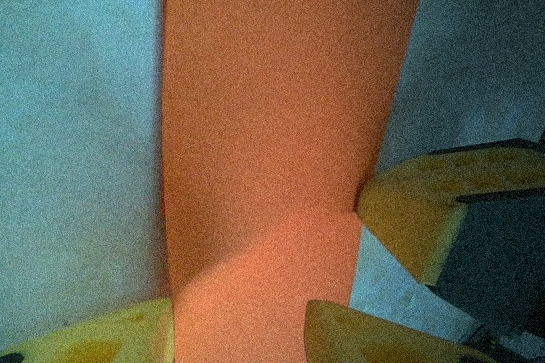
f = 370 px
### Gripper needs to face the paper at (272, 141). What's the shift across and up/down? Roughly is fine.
Right: 9 mm and up: 35 mm.

